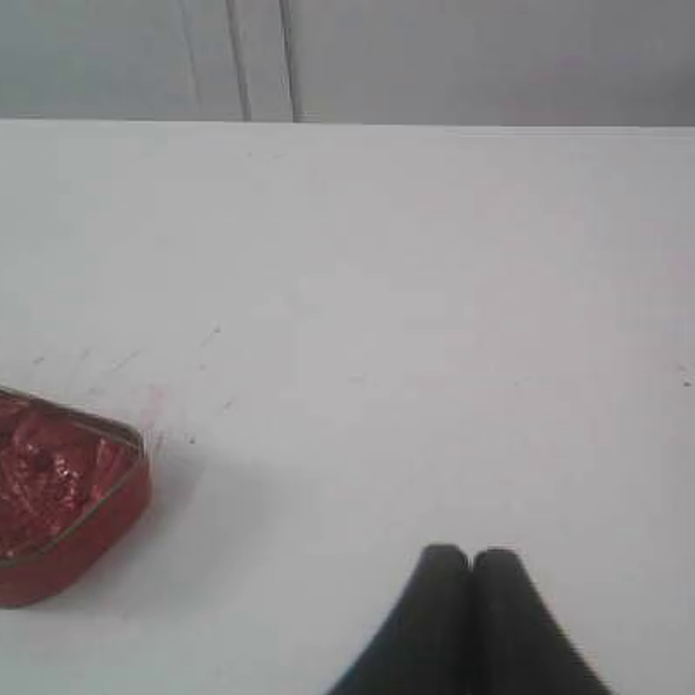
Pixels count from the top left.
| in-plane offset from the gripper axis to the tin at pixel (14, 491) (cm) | left 11, then down 3 |
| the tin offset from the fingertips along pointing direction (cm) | 10 |
